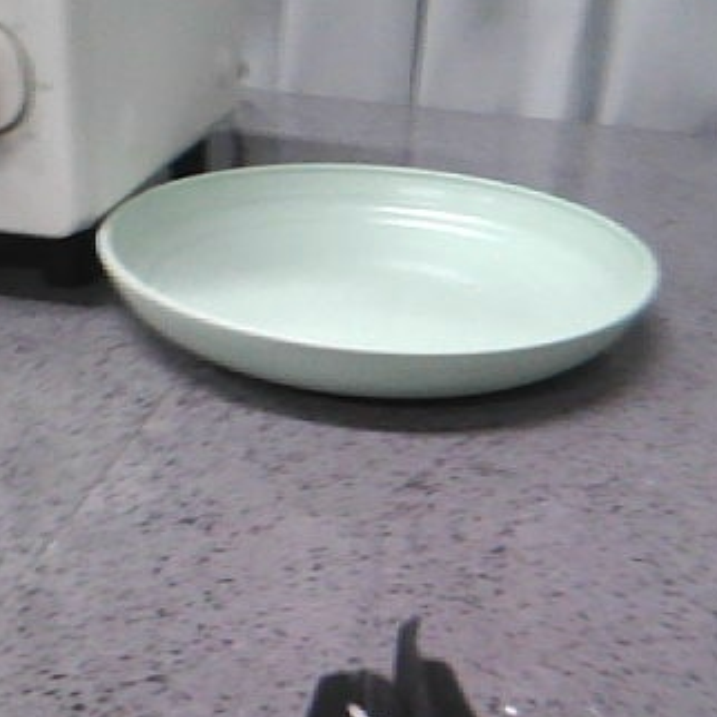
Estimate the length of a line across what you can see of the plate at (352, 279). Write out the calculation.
Real size ~ 17.7 cm
Opposite edges: (103, 263), (648, 299)
Apparent size = sqrt((648 - 103)**2 + (299 - 263)**2) = 546 px
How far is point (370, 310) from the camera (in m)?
0.399
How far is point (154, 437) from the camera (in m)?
0.316
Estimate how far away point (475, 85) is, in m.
0.716
